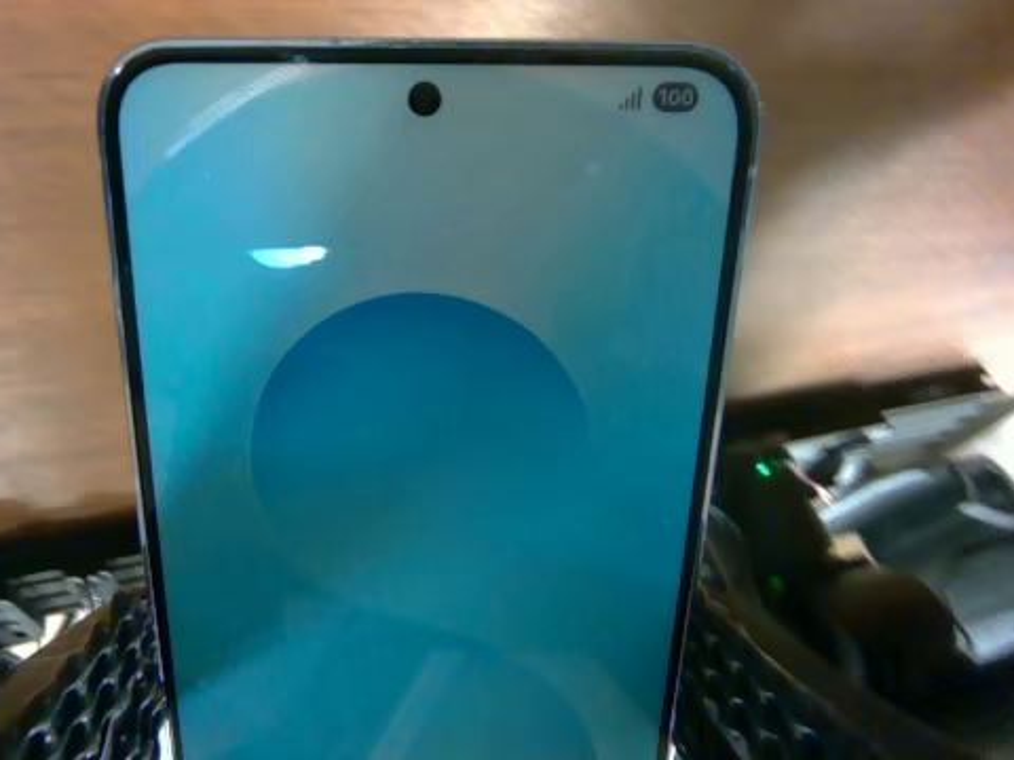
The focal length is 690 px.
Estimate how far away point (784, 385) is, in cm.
39.4
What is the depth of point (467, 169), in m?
0.07
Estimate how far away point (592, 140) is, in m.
0.07
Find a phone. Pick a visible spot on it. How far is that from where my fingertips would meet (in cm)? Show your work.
Where the fingertips would meet: at (417, 623), depth ≈ 9.5 cm
Phone: at (429, 220), depth ≈ 7.3 cm
Forward = object depth - fingertip depth = 7.3 - 9.5 = -2.2 cm
Right of the fingertips ≈ 0.2 cm
Down from the fingertips ≈ -5.1 cm
Distance = √(forward² + right² + down²) = √((-2.2)² + 0.2² + (-5.1)²) = 5.6 cm
